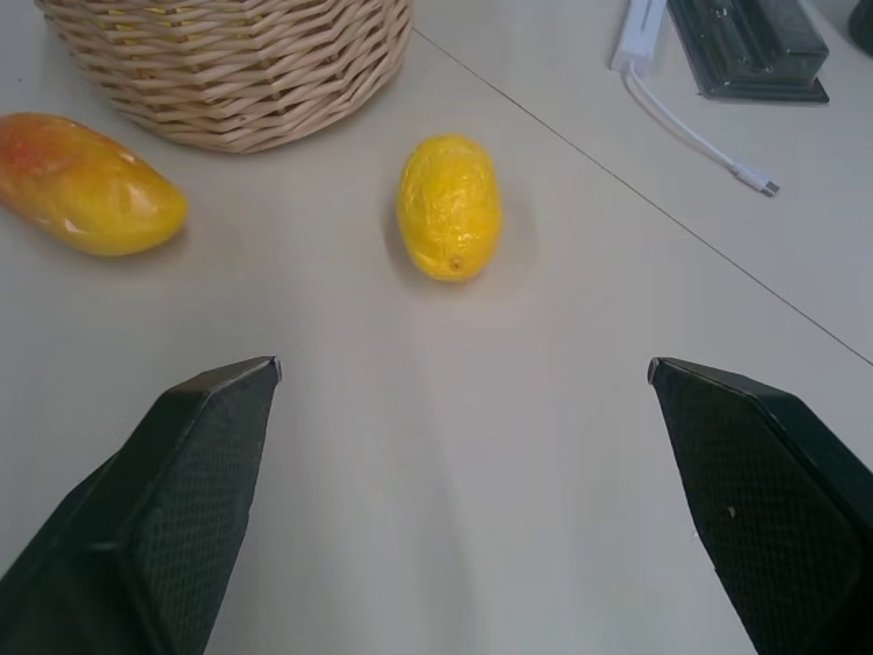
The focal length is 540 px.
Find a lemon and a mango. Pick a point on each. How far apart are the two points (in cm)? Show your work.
Lemon: at (450, 219), depth ≈ 23.8 cm
Mango: at (68, 178), depth ≈ 22.6 cm
Offset across the image ≈ 16.3 cm
Depth offset = 23.8 - 22.6 = 1.2 cm
Distance = √(offset across the image² + depth offset²) = √(16.3² + 1.2²) = 16.3 cm
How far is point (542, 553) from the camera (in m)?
0.22
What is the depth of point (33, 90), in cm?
31.2
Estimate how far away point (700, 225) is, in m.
0.31
